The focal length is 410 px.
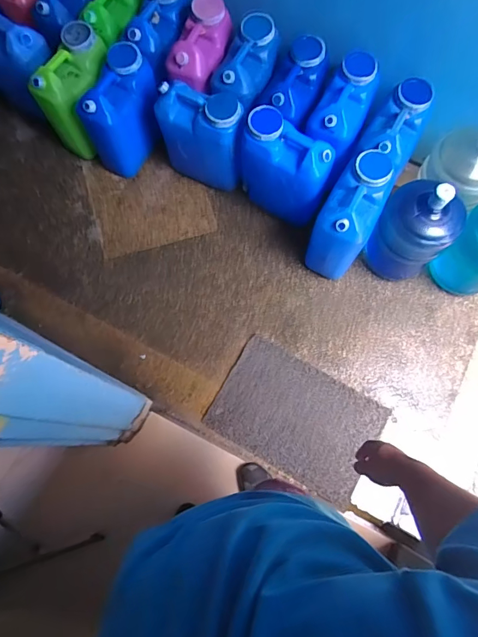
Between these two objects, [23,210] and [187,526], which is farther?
[23,210]

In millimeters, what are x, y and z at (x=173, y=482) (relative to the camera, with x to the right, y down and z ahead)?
(-211, 527, 1322)

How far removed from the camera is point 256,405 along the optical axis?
1.523 metres

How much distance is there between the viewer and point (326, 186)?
145.4 cm

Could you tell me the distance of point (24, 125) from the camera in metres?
1.813

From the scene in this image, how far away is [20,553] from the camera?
1.149m

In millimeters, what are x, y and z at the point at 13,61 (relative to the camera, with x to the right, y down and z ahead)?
(-856, -976, 1561)

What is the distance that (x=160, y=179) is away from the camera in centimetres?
178.5

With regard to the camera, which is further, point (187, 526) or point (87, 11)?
point (87, 11)

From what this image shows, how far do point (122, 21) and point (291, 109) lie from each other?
773mm

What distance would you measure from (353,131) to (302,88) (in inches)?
9.96

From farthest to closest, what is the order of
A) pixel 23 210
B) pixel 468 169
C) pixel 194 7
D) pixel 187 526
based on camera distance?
pixel 23 210
pixel 194 7
pixel 468 169
pixel 187 526

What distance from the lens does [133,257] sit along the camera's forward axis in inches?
66.95

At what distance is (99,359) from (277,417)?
2.350 feet

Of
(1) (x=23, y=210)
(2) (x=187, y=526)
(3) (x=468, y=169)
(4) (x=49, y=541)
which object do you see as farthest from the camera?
(1) (x=23, y=210)

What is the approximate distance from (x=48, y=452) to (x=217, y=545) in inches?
41.54

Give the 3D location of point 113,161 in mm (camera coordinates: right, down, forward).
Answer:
(-514, -646, 1688)

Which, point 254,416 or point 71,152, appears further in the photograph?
point 71,152

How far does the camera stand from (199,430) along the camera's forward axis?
1509mm

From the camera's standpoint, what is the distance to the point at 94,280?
165.7 cm

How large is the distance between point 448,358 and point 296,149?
94.8 cm

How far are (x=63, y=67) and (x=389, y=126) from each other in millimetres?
1193

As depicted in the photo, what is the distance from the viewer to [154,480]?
4.323 ft
